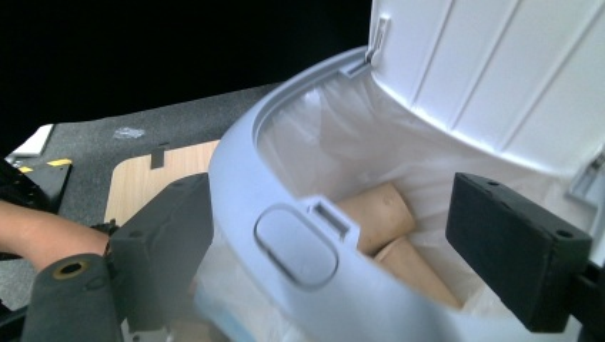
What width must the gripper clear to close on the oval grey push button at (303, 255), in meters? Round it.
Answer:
0.02 m
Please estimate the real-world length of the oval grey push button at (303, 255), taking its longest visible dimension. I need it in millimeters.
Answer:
41 mm
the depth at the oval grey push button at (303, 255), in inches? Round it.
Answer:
5 in
